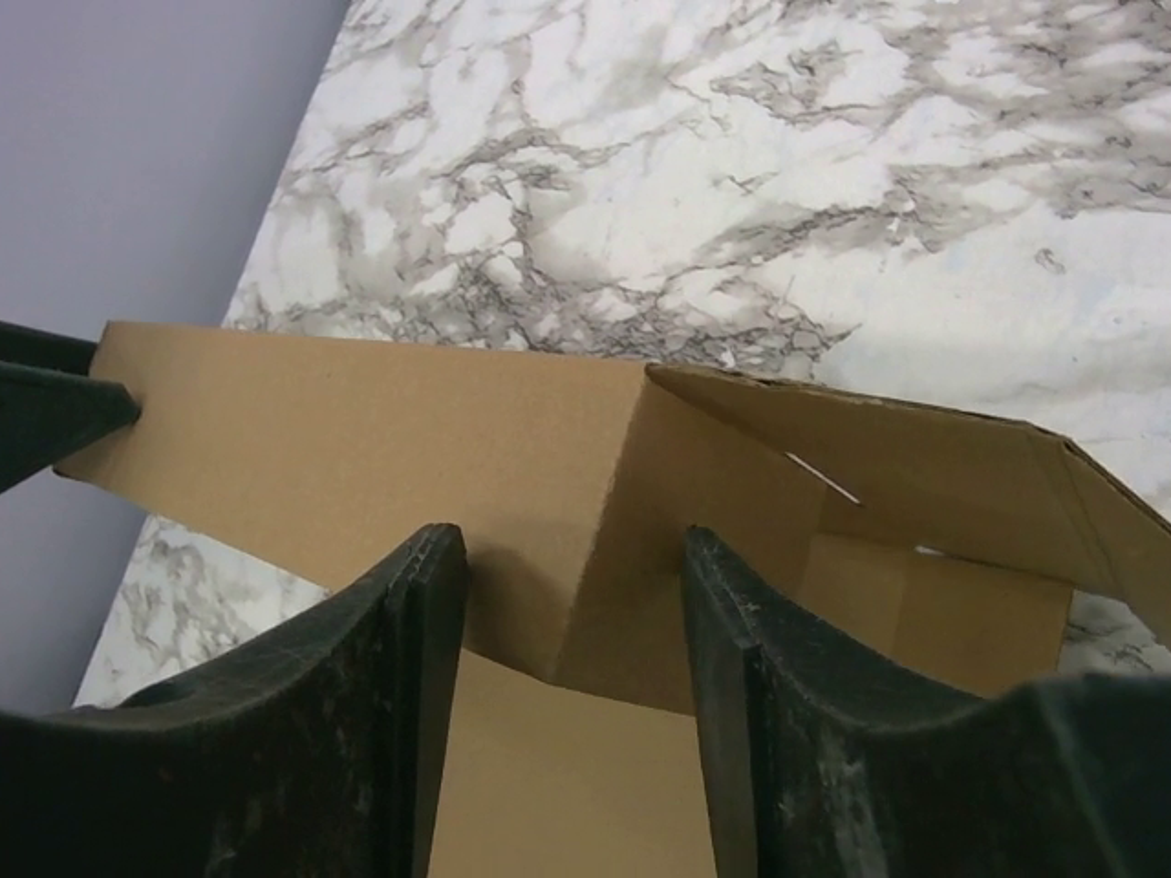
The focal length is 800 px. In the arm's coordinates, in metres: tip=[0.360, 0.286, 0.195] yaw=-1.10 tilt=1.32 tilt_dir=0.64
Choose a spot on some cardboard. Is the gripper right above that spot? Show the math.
Cardboard: at (295, 483)
Spot straight below the gripper: (571, 544)
Offset right in the image ≈ -0.077 m
Offset up in the image ≈ 0.026 m
Image right, in the arm's axes = (cos(yaw), sin(yaw)) = (cos(-1.10), sin(-1.10)) = (0.454, -0.891)
Image up, in the arm's axes = (-sin(yaw), cos(yaw)) = (0.891, 0.454)
Move = offset right × image right + offset up × image up = -0.077 × (0.454, -0.891) + 0.026 × (0.891, 0.454) = (-0.012, 0.080) m
Goal = tip + move = (0.360, 0.286) + (-0.012, 0.080) = (0.348, 0.366) m
Distance to move = √((-0.012)² + 0.080²) = 0.081 m
Lined up (within 0.02 m)? 0.081 ≥ 0.02, so no
